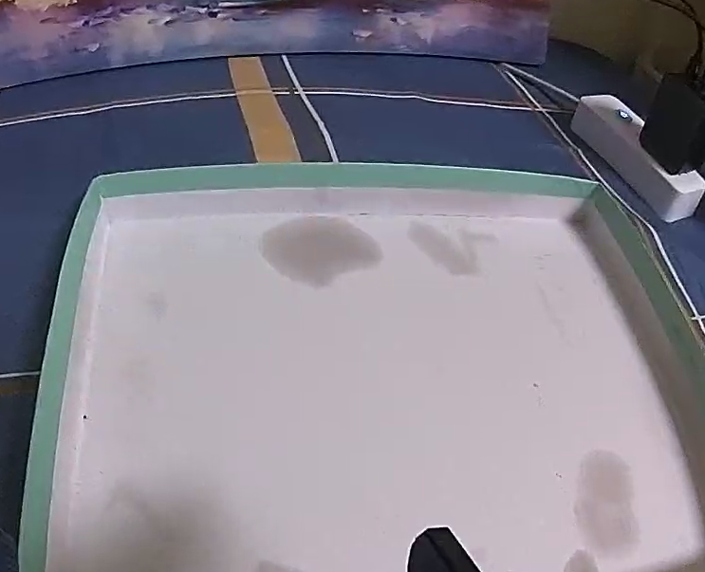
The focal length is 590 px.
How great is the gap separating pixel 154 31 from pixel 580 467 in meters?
0.410

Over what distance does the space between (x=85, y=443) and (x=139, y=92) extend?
278mm

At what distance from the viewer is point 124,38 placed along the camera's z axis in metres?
0.404

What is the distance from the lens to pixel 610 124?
1.318ft

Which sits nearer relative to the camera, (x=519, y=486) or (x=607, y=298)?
(x=519, y=486)

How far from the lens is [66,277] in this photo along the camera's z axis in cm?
22.3

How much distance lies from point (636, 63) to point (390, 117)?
1.369 ft

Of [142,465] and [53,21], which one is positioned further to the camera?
[53,21]

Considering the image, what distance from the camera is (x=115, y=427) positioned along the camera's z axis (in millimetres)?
207

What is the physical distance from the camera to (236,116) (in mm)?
364

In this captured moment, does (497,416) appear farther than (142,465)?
Yes

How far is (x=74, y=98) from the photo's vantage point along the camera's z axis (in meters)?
0.376

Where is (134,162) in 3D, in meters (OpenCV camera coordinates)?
(-0.124, -0.076, 0.321)

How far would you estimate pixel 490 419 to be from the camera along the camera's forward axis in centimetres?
23.6

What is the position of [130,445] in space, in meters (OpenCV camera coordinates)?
(-0.083, 0.060, 0.202)

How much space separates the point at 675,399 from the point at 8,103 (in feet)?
1.552

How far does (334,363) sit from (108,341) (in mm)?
98

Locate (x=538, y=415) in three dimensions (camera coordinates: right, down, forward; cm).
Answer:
(8.3, 5.3, 24.1)

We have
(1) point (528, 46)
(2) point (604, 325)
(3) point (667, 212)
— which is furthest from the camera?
(1) point (528, 46)

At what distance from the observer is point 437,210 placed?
321 mm

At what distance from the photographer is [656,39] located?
1.886ft

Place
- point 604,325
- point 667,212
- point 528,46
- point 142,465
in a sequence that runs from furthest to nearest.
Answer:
point 528,46 > point 667,212 > point 604,325 > point 142,465

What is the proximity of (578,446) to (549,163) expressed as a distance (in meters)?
0.221
